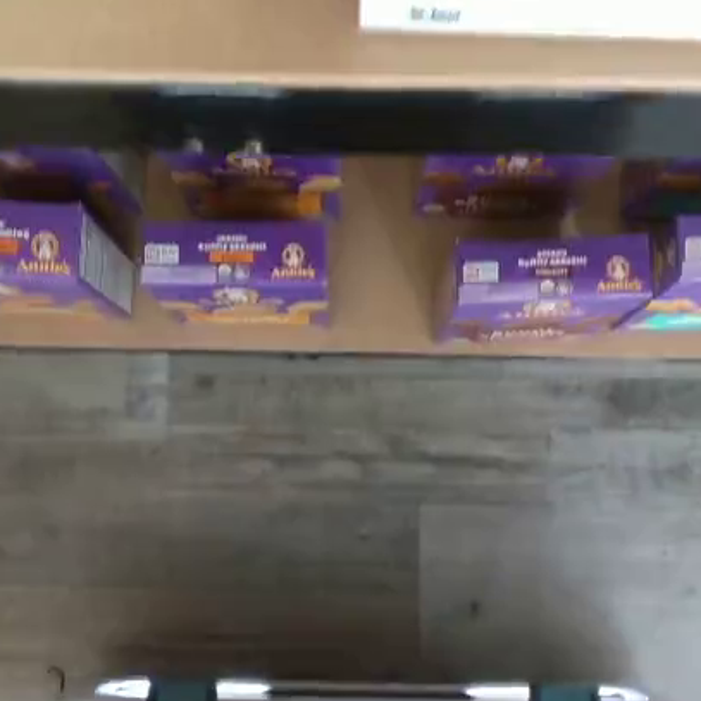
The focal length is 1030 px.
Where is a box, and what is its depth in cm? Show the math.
Location: (212, 272)
Endpoints: (142, 273), (326, 273)
Size in the image = 326 - 142 = 184 px
Real size: about 13.5 cm
Depth = focal length * real size / size in the image = 1030 * 13.5 / 184 = 75.6 cm
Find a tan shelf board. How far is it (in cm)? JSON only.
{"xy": [274, 23], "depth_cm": 30.2}
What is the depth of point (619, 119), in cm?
32.7
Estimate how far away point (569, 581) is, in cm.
97.5
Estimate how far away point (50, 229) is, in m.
0.760
